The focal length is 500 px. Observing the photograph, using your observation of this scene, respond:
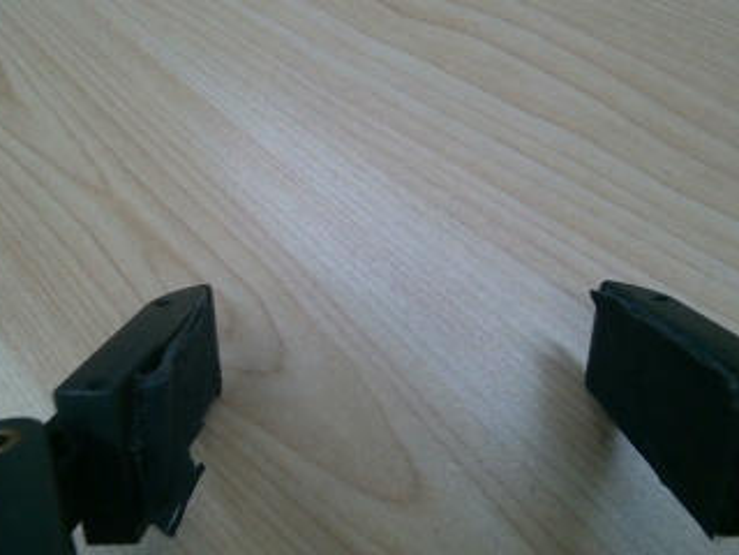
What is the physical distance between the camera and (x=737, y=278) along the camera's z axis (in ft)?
0.381

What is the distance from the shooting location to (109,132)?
13.6 centimetres

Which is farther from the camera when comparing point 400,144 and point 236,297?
point 400,144

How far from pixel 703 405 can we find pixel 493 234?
6.4 centimetres

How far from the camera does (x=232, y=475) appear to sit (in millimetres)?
94

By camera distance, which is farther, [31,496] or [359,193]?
[359,193]

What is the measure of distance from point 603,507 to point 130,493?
0.081 m

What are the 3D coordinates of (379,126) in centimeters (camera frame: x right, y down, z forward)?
(0.3, -4.2, 13.8)

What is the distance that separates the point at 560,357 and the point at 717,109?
0.308 ft

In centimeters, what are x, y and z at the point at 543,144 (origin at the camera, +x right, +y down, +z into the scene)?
(4.7, -3.6, 13.6)

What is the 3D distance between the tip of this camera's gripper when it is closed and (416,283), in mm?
7

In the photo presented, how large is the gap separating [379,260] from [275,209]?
29mm

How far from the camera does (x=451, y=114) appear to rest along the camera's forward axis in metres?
0.141

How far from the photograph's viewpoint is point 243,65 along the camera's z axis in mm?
150

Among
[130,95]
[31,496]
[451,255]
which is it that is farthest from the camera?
[130,95]

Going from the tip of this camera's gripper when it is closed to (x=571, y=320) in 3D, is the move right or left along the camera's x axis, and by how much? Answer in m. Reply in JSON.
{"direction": "right", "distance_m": 0.037}

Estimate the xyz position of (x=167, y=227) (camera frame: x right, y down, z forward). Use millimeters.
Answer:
(-49, -12, 121)

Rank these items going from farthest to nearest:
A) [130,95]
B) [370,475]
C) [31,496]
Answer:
1. [130,95]
2. [370,475]
3. [31,496]

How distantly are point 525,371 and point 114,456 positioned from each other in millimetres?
78

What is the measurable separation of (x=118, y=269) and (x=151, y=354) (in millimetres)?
58

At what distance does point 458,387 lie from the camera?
103mm

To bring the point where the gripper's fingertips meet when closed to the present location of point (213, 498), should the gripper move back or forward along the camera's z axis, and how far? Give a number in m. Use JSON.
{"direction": "back", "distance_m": 0.020}

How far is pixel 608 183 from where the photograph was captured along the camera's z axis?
129mm

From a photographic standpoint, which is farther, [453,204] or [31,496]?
[453,204]

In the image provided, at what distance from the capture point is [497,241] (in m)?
0.120

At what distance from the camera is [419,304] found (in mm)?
112

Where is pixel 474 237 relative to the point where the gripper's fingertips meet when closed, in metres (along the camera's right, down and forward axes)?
(0.018, -0.016, 0.008)
